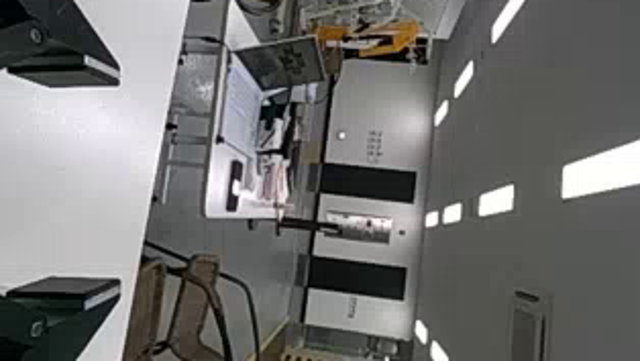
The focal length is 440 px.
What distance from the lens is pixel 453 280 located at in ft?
22.65

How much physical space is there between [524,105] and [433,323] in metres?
4.66

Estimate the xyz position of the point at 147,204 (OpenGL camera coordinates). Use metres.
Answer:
(-0.237, -0.034, -0.601)

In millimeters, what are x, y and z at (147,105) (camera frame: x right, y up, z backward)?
(-227, 99, -576)

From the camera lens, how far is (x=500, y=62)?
5.82 metres

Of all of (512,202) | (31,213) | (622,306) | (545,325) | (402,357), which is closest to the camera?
(31,213)

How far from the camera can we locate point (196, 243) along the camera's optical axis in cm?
346.6

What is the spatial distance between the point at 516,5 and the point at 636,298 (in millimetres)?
3972

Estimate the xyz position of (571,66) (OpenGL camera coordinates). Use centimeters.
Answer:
(212.8, 96.8, -378.0)

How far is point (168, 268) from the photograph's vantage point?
1569mm

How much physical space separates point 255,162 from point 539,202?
338.7 centimetres

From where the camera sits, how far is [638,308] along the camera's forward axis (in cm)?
251.8

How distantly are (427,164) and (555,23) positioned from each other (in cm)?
568.6

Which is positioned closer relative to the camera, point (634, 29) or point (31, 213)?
point (31, 213)

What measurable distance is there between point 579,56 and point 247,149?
3375 mm

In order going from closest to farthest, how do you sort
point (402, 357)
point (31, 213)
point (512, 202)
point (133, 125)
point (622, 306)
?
point (31, 213), point (133, 125), point (622, 306), point (512, 202), point (402, 357)

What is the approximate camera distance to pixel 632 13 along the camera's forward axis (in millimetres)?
2962

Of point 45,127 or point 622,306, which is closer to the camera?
point 45,127

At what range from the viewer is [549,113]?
162.99 inches

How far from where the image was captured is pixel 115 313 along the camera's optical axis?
1.787 feet

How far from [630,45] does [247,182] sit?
286.2 cm

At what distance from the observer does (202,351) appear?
6.339 feet

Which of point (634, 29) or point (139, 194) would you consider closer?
point (139, 194)
